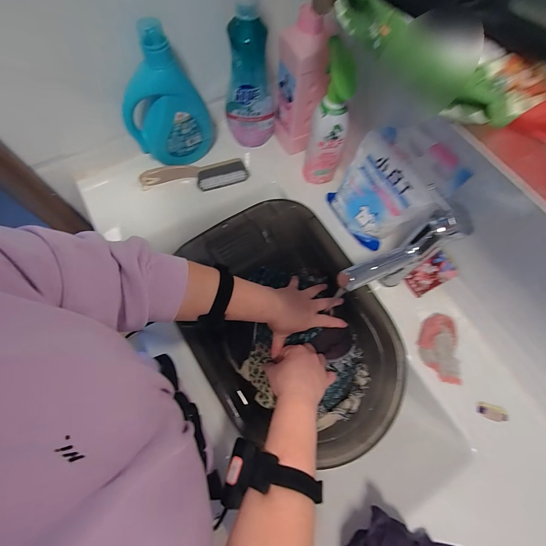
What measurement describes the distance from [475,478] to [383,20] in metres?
0.636

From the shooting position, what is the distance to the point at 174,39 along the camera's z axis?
48.3 centimetres

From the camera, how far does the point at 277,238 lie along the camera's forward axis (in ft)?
1.865

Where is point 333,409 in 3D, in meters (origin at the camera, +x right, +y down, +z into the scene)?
(0.101, 0.228, 0.461)

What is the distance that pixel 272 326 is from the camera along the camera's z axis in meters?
0.436

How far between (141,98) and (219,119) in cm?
21.6

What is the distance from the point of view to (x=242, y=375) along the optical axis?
51.4 cm

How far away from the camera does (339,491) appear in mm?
448

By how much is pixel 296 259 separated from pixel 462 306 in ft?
1.026

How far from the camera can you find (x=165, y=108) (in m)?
0.497

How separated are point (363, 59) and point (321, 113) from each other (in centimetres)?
9.2

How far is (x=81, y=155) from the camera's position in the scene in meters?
0.571

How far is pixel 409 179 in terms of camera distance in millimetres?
454

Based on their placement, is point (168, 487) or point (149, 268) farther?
point (149, 268)

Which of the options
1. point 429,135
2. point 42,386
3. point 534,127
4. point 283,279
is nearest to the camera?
point 42,386

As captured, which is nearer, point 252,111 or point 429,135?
point 429,135

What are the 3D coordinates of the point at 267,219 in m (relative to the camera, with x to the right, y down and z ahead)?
(-0.011, -0.108, 0.567)

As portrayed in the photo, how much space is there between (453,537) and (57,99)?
94.6 centimetres

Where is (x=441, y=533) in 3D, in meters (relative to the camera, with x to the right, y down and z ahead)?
(0.254, 0.392, 0.409)

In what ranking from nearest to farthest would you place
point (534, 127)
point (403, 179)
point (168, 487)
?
point (168, 487) < point (534, 127) < point (403, 179)

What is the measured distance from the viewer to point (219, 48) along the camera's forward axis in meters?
0.499

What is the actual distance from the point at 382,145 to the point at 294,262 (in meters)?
0.256
